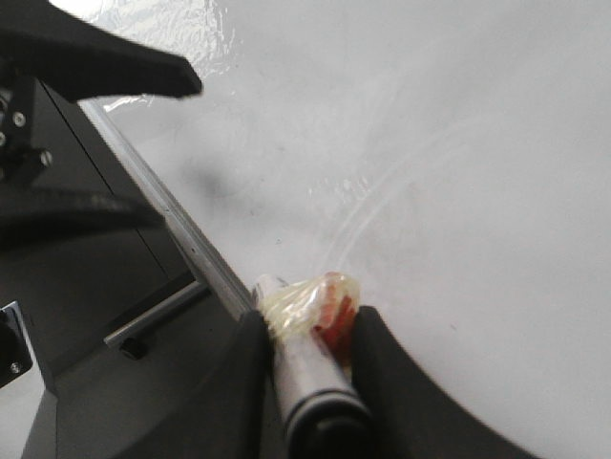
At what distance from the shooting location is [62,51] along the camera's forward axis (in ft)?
0.538

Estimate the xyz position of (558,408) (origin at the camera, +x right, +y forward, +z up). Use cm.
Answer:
(8.9, 16.8, -6.7)

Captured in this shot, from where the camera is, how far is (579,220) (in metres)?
0.173

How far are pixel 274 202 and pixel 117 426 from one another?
1.279m

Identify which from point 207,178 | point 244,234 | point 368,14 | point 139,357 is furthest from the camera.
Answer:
point 139,357

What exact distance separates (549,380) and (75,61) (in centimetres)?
20.4

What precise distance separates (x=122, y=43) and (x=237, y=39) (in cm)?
18.2

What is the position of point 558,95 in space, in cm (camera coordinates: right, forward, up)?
(9.7, 18.4, 4.9)

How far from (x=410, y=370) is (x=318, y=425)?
0.020 metres

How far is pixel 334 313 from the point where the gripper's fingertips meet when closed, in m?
0.017

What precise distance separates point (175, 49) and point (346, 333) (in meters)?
0.361

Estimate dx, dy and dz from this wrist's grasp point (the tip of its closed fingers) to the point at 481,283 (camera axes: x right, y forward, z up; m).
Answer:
(0.070, 0.075, 0.006)

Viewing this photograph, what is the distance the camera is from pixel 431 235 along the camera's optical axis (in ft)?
0.690

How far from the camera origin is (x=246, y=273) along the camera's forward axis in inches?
11.39

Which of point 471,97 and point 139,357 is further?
point 139,357

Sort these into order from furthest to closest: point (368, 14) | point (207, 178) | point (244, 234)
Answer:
1. point (207, 178)
2. point (244, 234)
3. point (368, 14)

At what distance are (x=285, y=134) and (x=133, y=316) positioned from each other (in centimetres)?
120.8

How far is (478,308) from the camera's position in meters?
0.191

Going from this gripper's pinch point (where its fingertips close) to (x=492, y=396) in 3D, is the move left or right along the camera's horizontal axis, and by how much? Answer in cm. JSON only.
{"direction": "right", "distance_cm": 7.0}

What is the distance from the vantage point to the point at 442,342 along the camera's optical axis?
0.654 feet

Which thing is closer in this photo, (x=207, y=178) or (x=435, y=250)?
(x=435, y=250)

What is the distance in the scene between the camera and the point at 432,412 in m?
0.070

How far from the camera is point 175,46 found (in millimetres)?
397

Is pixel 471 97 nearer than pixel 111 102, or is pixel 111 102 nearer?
pixel 471 97

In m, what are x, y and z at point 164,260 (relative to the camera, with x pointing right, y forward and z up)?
(-0.396, 1.283, -0.112)

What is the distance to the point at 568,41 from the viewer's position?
18.5 centimetres

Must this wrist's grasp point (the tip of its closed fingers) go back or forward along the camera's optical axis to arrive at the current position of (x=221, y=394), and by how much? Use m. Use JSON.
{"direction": "back", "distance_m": 0.041}
